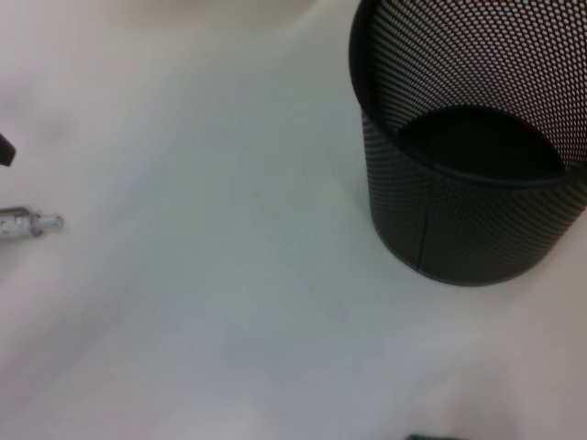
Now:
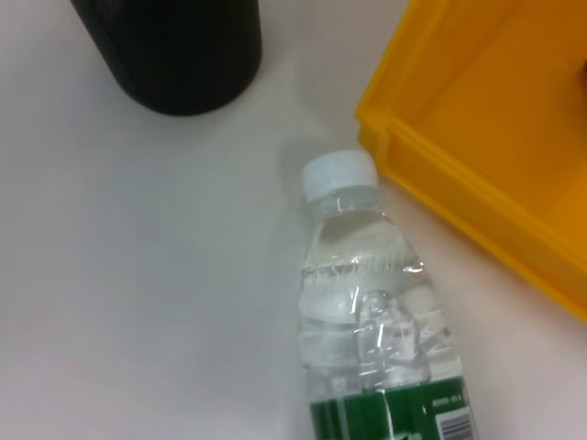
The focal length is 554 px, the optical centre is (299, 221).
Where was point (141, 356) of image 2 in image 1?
out of view
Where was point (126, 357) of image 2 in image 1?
out of view
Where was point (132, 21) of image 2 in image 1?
[476, 218]
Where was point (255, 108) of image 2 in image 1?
[560, 283]
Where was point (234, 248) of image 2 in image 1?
out of view
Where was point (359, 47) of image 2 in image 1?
out of view
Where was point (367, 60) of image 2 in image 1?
out of view
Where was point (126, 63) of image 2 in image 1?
[424, 242]
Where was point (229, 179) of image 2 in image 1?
[530, 382]
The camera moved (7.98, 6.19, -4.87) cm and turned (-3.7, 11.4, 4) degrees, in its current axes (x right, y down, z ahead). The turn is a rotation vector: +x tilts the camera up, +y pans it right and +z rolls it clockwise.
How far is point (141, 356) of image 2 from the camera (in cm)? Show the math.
In image 1: out of view, so can't triangulate
Estimated depth ≈ 24.5 cm
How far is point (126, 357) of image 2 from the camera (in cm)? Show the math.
In image 1: out of view, so can't triangulate
Estimated depth ≈ 24.5 cm
